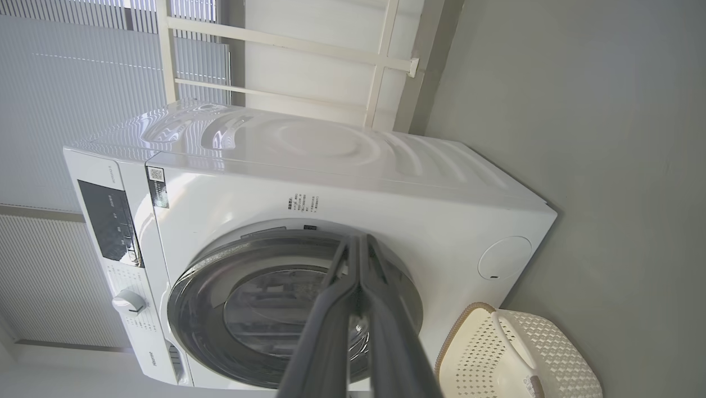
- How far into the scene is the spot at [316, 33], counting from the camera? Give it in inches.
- 35.8 inches.
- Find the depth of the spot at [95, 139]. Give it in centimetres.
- 39.1 centimetres.
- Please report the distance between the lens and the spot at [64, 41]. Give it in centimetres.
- 85.6 centimetres.
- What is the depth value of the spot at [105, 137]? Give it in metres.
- 0.408 metres.
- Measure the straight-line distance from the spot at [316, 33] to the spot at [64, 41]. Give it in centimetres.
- 85.6 centimetres.
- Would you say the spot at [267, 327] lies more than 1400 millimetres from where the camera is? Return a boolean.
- False
